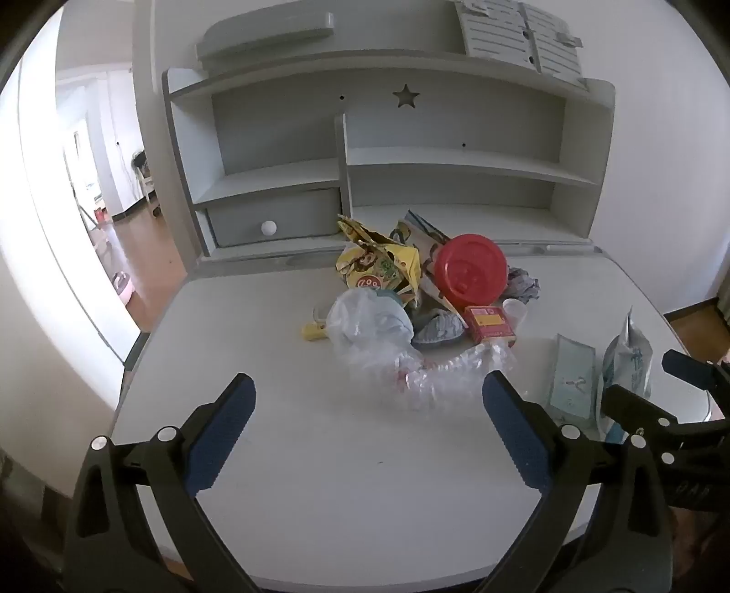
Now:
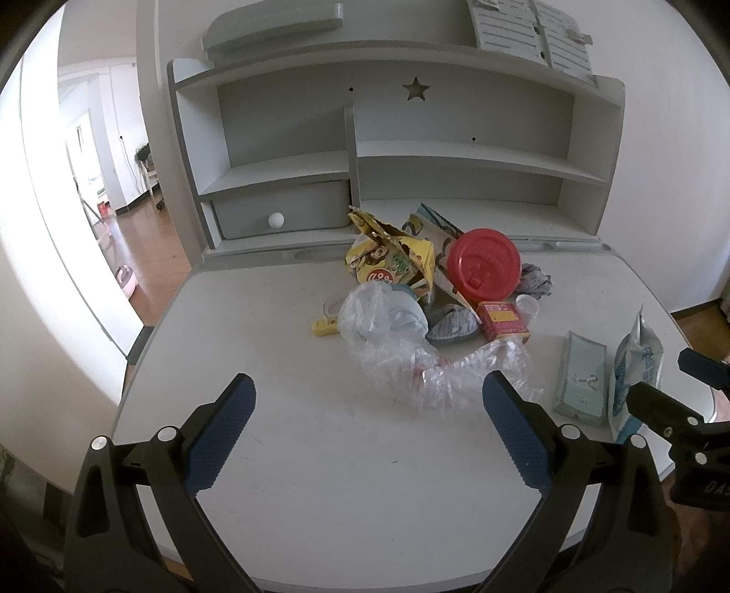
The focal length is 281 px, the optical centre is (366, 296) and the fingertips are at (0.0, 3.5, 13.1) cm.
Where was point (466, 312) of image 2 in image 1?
[451, 317]
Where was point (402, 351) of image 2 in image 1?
[386, 354]
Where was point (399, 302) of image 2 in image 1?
[385, 307]
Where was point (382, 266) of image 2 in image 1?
[371, 272]
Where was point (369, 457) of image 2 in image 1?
[358, 458]
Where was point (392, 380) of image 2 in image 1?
[377, 383]
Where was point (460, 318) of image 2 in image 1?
[446, 322]
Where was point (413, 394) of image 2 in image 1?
[397, 396]
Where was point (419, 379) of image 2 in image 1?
[403, 382]
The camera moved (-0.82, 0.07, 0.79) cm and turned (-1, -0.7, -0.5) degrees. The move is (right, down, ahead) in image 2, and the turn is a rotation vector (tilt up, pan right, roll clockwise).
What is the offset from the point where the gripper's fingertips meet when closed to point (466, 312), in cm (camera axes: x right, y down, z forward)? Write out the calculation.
Same point in image 1: (451, 317)
Lens distortion: small
Corrected for the turn = (451, 317) rotated by (1, 0.7, 0.5) degrees = (454, 313)
Shift in x = 454 - 466 = -12 px
Pixels from centre = 454 - 366 = 88 px
Depth = (focal length · move right - pixels from centre · move ahead) / shift = (281 · (-0.82) - 88 · 0.79) / (-12) = (-230.42 - 69.52) / (-12) = -299.94 / (-12) = 25.0 cm
Right of the camera ≈ 9.3 cm
Down from the camera ≈ 1.5 cm
From the fingertips = (right, down, depth) - fingertips = (9.3, 1.5, 25.0) - (0.0, 3.5, 13.1) = (9.3, -2.0, 11.9) cm
Would closing now pinch that exact spot? no
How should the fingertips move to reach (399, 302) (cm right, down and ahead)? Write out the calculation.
Same point in image 1: (385, 307)
Lens distortion: small
Corrected for the turn = (385, 307) rotated by (1, 0.7, 0.5) degrees = (388, 302)
Shift in x = 388 - 399 = -11 px
Pixels from centre = 388 - 366 = 22 px
Depth = (focal length · move right - pixels from centre · move ahead) / shift = (281 · (-0.82) - 22 · 0.79) / (-11) = (-230.42 - 17.38) / (-11) = -247.8 / (-11) = 22.5 cm
Right of the camera = (x - centre x) · depth / focal length = (399 - 366) · 22.5 / 281 = 2.6 cm
Down from the camera = (y - centre y) · depth / focal length = (302 - 296) · 22.5 / 281 = 0.5 cm
From the fingertips = (right, down, depth) - fingertips = (2.6, 0.5, 22.5) - (0.0, 3.5, 13.1) = (2.6, -3.0, 9.4) cm
Would closing now pinch that exact spot? no
